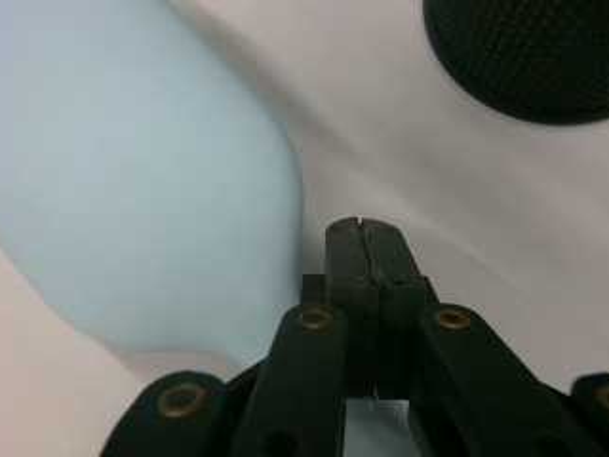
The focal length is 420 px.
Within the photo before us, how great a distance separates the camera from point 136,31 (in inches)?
3.29

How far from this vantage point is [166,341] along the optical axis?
84mm

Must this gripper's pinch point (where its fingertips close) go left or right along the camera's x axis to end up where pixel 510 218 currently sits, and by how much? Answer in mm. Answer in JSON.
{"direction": "right", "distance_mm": 48}

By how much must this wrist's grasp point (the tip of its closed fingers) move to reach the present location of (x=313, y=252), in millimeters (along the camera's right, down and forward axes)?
(-12, 1, 8)

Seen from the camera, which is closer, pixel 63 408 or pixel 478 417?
pixel 478 417

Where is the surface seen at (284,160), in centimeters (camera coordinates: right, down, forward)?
(-0.4, -1.3, 8.0)

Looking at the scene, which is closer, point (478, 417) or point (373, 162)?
point (478, 417)

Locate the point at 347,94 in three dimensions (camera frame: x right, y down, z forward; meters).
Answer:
(0.014, -0.044, 0.135)

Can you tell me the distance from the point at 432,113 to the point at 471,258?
0.047 m

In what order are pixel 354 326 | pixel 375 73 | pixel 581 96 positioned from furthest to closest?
pixel 375 73
pixel 581 96
pixel 354 326

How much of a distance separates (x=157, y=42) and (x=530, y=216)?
109 millimetres

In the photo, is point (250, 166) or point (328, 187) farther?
point (328, 187)

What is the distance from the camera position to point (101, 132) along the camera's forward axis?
8.1cm

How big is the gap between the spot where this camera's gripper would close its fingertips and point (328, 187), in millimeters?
28

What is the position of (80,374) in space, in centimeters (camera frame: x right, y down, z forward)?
(-6.9, 4.5, 13.0)

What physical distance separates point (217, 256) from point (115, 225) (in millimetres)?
20

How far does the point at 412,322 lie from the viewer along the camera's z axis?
2.87 inches

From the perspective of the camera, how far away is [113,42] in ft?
0.273

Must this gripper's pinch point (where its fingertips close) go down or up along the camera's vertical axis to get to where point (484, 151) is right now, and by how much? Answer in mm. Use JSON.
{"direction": "up", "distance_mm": 30}

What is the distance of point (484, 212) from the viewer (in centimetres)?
12.2

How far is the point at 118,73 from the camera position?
8.2 cm

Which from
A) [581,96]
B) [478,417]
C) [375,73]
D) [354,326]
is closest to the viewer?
[478,417]

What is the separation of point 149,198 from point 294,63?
0.083 m

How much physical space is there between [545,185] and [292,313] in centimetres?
9.5

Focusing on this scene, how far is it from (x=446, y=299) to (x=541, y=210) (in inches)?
1.56

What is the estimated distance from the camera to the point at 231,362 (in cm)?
10.4

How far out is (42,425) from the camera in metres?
0.129
